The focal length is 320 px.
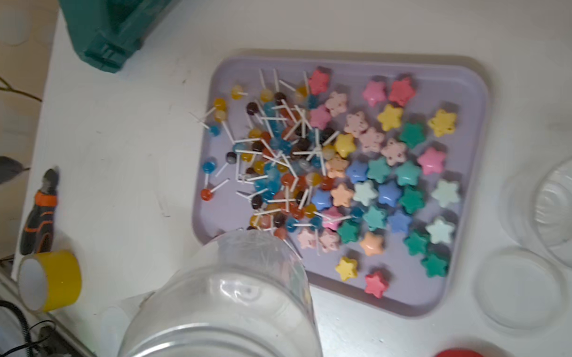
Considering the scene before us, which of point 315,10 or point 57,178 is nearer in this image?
point 315,10

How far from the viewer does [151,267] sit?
0.455 m

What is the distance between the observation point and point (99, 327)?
0.501 metres

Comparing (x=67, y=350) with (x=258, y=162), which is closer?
(x=258, y=162)

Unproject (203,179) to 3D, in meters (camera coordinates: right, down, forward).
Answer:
(-0.105, 0.003, 0.414)

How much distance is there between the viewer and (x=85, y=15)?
1.516 ft

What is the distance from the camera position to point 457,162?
11.25 inches

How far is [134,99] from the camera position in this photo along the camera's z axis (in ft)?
1.600

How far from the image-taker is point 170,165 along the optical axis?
0.448 metres

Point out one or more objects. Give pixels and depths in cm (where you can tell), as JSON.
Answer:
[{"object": "clear plastic jar", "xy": [224, 326]}, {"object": "candies", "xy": [341, 164], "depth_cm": 32.1}]

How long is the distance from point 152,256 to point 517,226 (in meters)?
0.442

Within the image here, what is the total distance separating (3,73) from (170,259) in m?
0.457

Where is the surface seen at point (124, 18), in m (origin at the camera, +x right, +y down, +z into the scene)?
(-0.215, -0.197, 0.453)

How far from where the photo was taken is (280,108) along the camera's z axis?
365mm

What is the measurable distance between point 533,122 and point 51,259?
0.655 m

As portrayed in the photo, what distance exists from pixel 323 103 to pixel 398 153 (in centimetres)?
9.6

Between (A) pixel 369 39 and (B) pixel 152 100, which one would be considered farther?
(B) pixel 152 100

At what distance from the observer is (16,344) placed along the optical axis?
59.1cm
